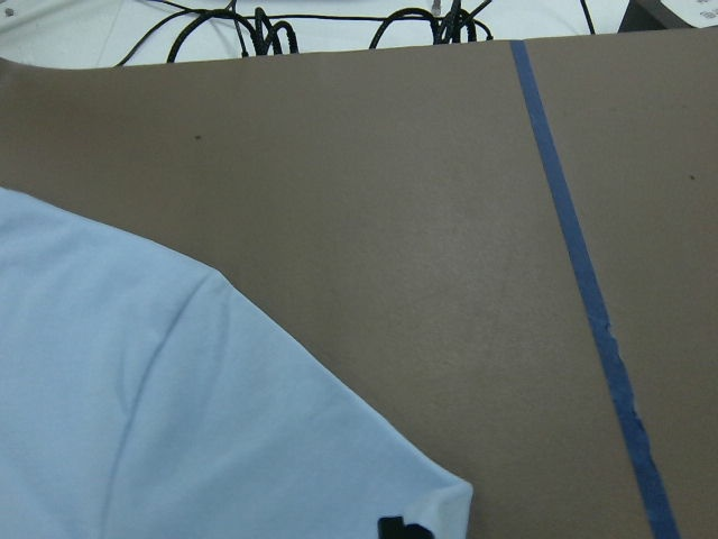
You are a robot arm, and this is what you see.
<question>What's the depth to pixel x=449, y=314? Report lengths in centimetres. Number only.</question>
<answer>25.5</answer>
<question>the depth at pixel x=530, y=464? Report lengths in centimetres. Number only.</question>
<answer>21.5</answer>
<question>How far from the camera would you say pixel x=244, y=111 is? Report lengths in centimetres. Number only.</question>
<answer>34.3</answer>
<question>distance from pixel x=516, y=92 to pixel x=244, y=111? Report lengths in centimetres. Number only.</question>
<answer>17.9</answer>
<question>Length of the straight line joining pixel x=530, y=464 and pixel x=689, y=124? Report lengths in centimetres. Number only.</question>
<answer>23.6</answer>
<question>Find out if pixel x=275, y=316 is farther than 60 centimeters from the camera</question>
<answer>No</answer>
